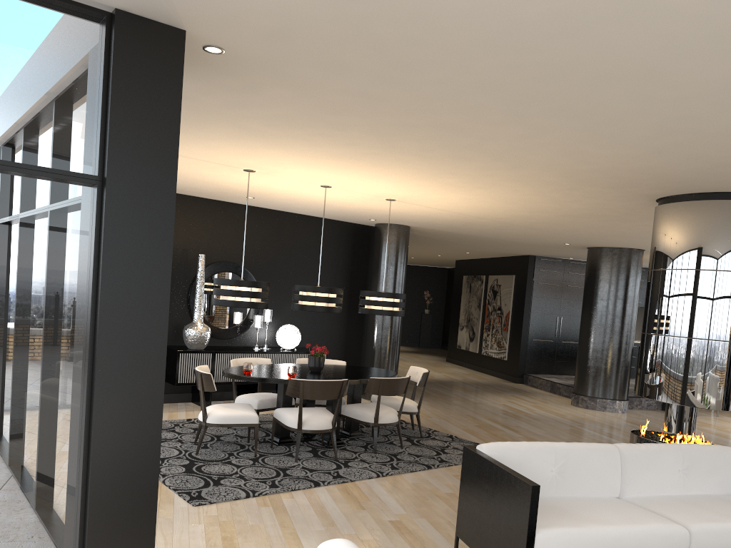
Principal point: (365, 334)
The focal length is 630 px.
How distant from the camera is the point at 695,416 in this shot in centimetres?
568

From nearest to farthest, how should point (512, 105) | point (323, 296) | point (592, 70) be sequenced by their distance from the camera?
point (592, 70) < point (512, 105) < point (323, 296)

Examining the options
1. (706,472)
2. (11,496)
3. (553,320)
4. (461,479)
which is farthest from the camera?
(553,320)

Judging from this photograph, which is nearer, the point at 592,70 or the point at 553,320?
the point at 592,70

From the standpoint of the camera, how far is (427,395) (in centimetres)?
1074

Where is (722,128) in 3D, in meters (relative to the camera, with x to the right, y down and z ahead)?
(2.02, -1.17, 3.56)

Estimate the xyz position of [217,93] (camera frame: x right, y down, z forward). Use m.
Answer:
(-0.87, -1.41, 3.69)

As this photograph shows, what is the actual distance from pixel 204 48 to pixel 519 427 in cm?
684

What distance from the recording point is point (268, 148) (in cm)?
502

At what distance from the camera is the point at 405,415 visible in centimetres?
877

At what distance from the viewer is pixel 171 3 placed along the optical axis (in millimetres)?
2528

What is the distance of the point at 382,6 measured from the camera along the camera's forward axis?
7.88ft

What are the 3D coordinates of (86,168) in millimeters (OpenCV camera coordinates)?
(-1201, -715, 2708)

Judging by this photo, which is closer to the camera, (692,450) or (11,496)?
(11,496)

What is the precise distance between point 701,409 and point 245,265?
8715mm

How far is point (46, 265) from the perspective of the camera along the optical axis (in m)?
2.66

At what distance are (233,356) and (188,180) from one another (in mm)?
2309

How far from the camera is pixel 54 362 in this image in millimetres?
2711

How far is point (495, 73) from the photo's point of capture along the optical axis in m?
3.01

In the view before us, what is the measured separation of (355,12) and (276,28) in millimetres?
406

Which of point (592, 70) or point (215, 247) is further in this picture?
point (215, 247)

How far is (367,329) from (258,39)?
7.15 m

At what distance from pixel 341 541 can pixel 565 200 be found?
522cm
